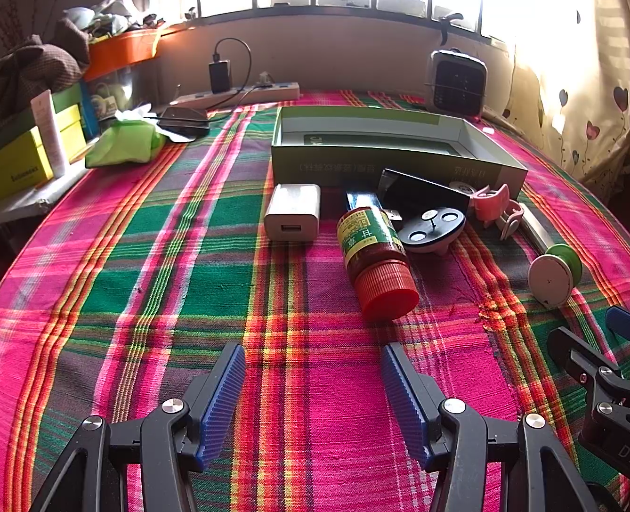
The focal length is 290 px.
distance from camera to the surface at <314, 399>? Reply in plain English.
The surface at <314, 399> sits 109 mm from the camera.
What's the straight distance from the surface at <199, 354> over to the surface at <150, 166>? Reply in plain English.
Going straight from the surface at <199, 354> to the surface at <150, 166> covers 260 mm.
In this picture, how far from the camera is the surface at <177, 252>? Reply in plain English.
The surface at <177, 252> is at a depth of 175 mm.
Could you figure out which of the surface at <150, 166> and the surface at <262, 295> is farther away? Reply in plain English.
When the surface at <150, 166> and the surface at <262, 295> are compared by camera distance, the farther is the surface at <150, 166>.
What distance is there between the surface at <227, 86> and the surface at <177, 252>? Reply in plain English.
The surface at <177, 252> lies at a distance from the surface at <227, 86> of about 462 mm.
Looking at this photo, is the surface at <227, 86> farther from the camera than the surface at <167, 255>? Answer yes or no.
yes
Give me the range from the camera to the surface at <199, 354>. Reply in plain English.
The camera sees the surface at <199, 354> at a depth of 122 mm.
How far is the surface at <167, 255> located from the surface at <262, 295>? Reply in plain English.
The real-world distance between the surface at <167, 255> and the surface at <262, 295> is approximately 76 mm.
